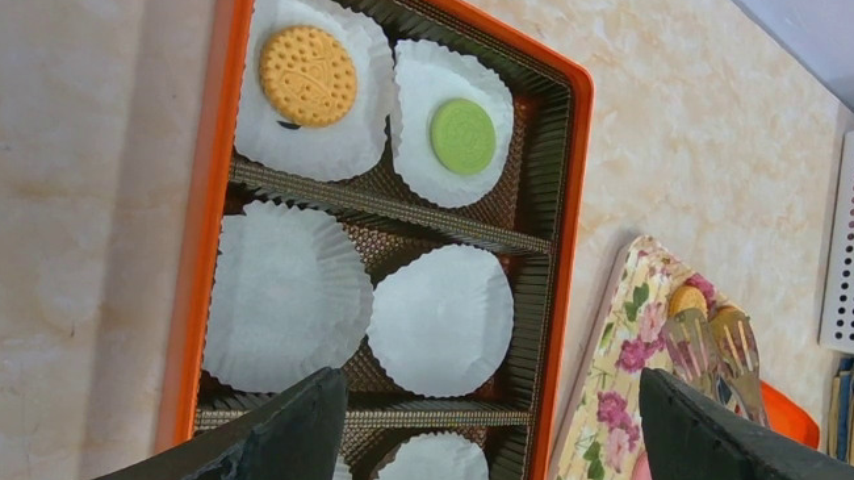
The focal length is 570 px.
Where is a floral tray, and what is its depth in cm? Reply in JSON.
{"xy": [598, 434], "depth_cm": 44.7}
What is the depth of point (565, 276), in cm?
34.2
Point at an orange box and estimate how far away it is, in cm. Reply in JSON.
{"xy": [532, 63], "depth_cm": 32.9}
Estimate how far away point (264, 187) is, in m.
0.25
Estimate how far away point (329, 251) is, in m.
0.29
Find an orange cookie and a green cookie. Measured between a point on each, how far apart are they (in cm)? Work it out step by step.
Orange cookie: at (308, 75), depth ~ 28.1 cm
Green cookie: at (463, 132), depth ~ 34.3 cm
Offset across the image ~ 7.5 cm
Depth offset = 34.3 - 28.1 = 6.2 cm
Straight-line distance = sqrt(offset across the image**2 + depth offset**2) = sqrt(7.5**2 + 6.2**2) = 9.7 cm
